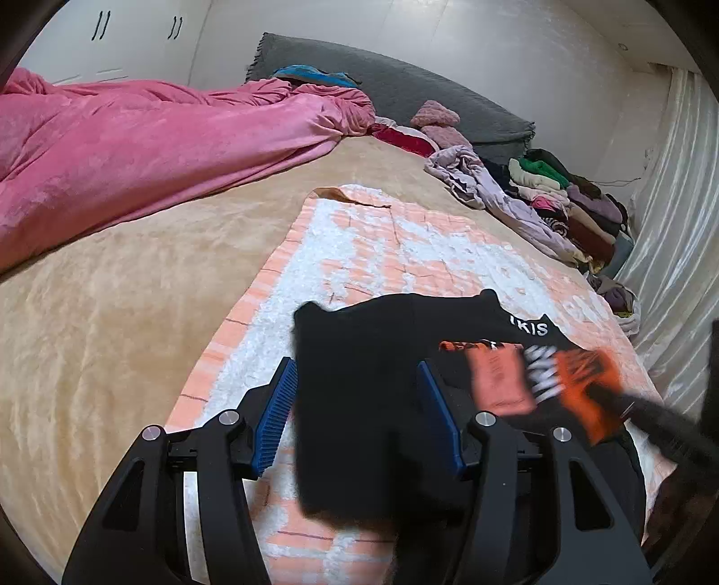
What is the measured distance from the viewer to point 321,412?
0.17 meters

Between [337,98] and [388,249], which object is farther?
[337,98]

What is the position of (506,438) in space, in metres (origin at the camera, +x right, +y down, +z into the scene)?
(0.043, 0.040, 0.062)

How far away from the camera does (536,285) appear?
48.8cm

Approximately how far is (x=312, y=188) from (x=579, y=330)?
2.003ft

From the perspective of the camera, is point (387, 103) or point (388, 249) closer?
point (388, 249)

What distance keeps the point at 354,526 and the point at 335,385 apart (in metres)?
0.10

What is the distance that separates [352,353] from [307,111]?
0.69m

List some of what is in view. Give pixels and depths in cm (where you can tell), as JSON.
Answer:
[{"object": "pink duvet", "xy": [135, 148]}, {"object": "pale curtain", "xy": [674, 202]}, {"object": "tan bedcover", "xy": [112, 315]}, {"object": "black sweater", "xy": [359, 360], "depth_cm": 20.3}]

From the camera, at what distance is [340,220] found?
16.22 inches

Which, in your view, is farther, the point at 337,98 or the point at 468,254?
the point at 337,98

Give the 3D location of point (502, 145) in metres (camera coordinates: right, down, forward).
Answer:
(1.078, -1.117, 1.619)

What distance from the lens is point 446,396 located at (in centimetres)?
8.9

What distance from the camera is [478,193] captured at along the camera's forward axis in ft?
2.86

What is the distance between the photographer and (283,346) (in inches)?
8.30

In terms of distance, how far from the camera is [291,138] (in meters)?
0.54

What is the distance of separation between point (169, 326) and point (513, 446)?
23.5 centimetres

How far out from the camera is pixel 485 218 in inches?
30.45
